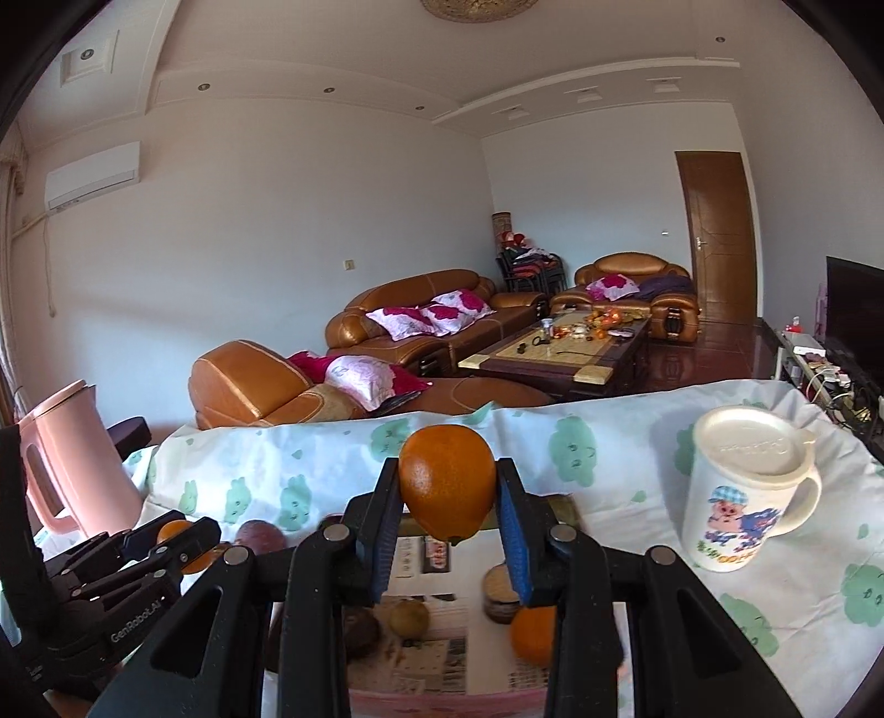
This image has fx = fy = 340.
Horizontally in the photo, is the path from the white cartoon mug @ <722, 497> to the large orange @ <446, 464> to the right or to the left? Left
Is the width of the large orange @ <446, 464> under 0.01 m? No
